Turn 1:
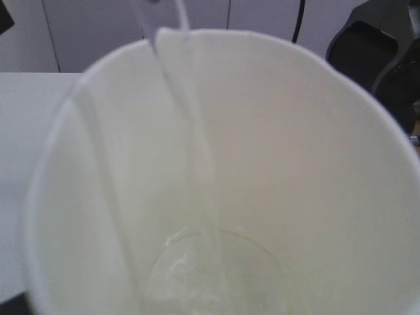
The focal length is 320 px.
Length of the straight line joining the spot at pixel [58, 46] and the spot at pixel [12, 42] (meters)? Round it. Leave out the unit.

0.4

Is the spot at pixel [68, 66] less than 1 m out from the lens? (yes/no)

No.

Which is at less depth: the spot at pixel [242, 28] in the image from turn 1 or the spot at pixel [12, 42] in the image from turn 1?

spot at pixel [12, 42] in the image from turn 1

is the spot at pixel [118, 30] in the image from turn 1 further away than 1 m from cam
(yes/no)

Yes.

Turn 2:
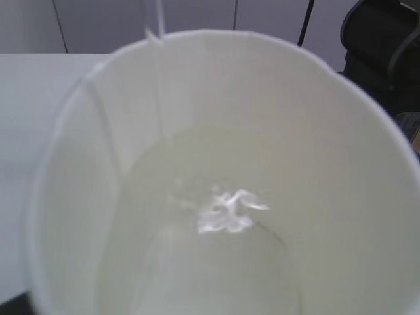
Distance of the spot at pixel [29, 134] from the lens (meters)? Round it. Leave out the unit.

0.4

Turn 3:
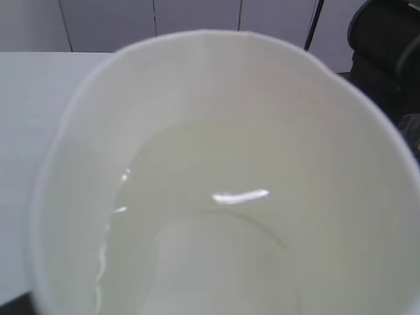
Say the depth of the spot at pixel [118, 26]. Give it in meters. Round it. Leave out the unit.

1.4

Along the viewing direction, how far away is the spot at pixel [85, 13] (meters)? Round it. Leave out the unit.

1.4

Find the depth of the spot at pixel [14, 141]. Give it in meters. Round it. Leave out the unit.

0.4

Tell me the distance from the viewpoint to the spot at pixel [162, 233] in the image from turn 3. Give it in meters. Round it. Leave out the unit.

0.2

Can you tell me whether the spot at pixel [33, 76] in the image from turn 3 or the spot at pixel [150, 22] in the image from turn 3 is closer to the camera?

spot at pixel [33, 76] in the image from turn 3

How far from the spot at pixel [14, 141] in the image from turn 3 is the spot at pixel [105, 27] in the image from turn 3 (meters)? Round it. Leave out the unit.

1.2

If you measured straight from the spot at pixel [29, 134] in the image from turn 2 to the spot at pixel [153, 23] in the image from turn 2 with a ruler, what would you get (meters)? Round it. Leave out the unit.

1.2

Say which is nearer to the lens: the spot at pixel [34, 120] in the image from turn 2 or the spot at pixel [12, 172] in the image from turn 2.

spot at pixel [12, 172] in the image from turn 2

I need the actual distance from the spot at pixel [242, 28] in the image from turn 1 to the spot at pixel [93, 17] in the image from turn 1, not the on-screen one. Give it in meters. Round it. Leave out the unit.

0.7

